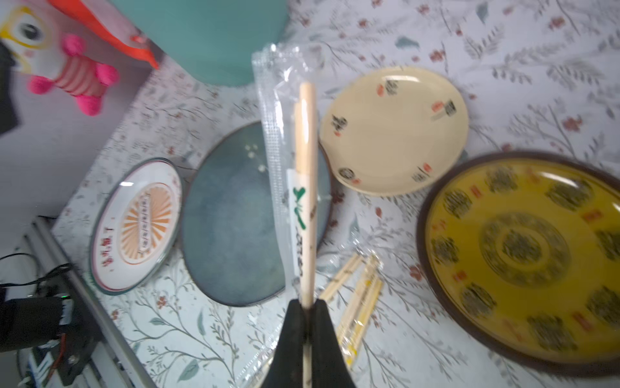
From the viewpoint, the point at (235, 230) is farther than the point at (383, 265) by approximately 7 centimeters.
Along the optical axis, the point at (335, 305) is offset behind the point at (443, 301) by 4 centimeters.
The straight-line distance between the point at (235, 230) and the point at (335, 305) is 15 centimeters.
Between the point at (501, 285) and the point at (389, 36), the one that lies farther from the camera is the point at (389, 36).
Relative to the camera, the point at (50, 189) sits at a depth of 52 centimeters.
